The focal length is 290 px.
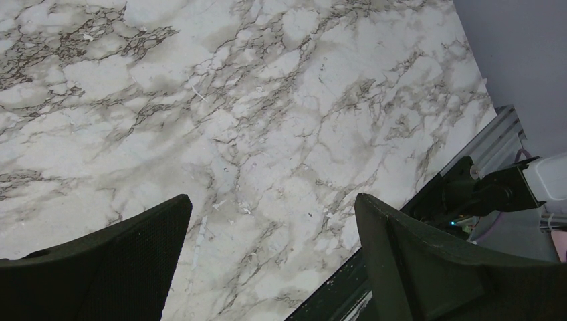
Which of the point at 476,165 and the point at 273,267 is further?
the point at 476,165

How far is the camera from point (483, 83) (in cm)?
63.3

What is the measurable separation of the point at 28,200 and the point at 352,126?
1.308 ft

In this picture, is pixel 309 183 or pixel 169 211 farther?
pixel 309 183

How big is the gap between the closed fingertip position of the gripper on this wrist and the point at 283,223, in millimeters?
242

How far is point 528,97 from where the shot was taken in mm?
623

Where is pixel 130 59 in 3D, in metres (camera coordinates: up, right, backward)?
(0.114, -0.170, -0.313)

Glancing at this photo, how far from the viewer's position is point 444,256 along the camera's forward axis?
7.2cm

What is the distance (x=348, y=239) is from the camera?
0.430 meters

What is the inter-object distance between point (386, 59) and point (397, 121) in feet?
0.350

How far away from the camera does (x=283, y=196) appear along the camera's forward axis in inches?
15.23

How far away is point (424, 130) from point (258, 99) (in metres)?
0.323

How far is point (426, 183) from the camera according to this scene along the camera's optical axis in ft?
1.698

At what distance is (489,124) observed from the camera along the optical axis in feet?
2.046

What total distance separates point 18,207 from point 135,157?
10.7 centimetres

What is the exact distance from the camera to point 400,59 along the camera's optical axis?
50.9 centimetres

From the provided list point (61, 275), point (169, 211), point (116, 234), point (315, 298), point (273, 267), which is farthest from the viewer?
point (315, 298)

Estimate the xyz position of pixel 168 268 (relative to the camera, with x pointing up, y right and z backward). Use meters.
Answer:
(-0.044, -0.049, -0.120)

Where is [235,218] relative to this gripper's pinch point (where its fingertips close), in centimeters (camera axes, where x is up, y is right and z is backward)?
(-4.8, -5.5, -20.6)

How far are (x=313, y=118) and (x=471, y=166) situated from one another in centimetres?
36.9

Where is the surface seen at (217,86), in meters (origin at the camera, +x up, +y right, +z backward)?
(0.095, -0.084, -0.356)

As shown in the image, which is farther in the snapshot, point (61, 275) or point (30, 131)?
point (30, 131)

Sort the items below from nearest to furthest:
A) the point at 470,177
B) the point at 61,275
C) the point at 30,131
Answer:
the point at 61,275 → the point at 30,131 → the point at 470,177

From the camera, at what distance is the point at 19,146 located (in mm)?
266

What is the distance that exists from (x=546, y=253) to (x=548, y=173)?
46.0 cm

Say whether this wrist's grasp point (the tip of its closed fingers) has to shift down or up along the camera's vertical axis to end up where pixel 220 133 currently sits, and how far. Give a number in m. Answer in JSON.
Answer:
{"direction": "up", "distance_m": 0.056}

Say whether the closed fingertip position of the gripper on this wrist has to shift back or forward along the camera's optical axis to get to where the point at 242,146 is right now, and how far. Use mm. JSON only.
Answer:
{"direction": "forward", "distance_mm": 216}
